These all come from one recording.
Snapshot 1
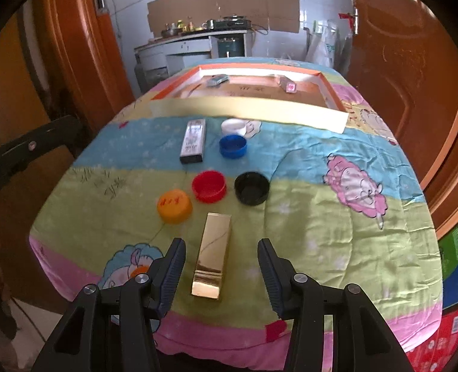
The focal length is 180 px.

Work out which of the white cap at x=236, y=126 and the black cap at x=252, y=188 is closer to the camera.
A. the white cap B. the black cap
B. the black cap
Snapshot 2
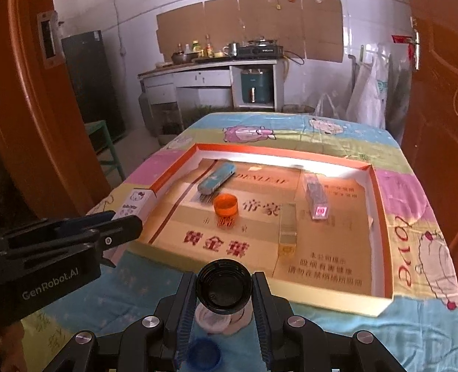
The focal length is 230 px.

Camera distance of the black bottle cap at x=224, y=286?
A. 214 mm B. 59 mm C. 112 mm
C. 112 mm
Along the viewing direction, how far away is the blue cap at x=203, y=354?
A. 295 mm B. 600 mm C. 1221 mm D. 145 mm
D. 145 mm
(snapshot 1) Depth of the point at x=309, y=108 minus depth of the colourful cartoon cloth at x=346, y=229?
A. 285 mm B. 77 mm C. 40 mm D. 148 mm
B. 77 mm
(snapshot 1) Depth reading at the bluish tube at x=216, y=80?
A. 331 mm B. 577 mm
A. 331 mm
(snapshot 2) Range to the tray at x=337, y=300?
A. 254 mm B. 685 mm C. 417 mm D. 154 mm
D. 154 mm
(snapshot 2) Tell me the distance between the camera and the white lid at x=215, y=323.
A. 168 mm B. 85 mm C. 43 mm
A. 168 mm
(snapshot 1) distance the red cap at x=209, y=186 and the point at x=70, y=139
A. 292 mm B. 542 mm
A. 292 mm
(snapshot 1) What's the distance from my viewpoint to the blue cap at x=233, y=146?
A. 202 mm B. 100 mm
A. 202 mm
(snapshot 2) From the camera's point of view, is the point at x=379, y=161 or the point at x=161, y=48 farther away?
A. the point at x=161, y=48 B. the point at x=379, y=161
A. the point at x=161, y=48
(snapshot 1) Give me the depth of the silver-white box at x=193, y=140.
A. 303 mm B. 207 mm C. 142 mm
B. 207 mm
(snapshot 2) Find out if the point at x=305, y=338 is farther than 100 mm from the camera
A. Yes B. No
B. No
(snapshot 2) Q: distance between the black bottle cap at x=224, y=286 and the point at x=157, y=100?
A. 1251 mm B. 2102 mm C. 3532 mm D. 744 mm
B. 2102 mm
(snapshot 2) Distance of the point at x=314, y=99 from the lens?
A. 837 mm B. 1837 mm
B. 1837 mm
